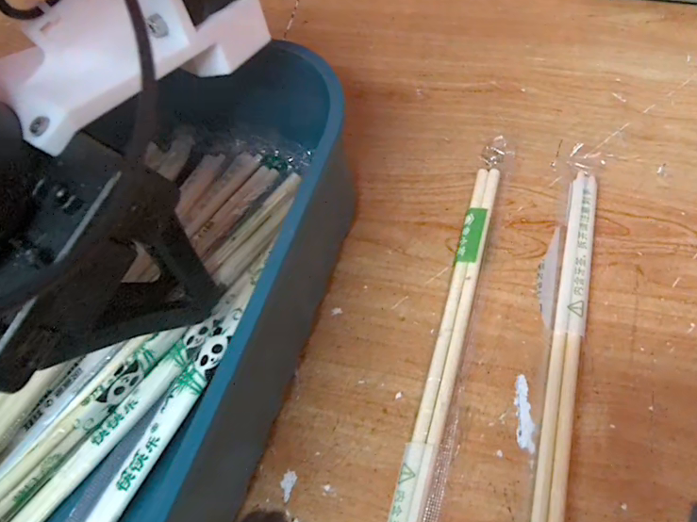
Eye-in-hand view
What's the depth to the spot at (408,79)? 35.1 cm
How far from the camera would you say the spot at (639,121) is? 29.1 cm
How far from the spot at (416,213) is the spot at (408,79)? 8.9 cm
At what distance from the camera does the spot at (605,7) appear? 33.9 cm
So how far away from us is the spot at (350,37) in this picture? 38.4 cm
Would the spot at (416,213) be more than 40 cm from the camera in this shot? No
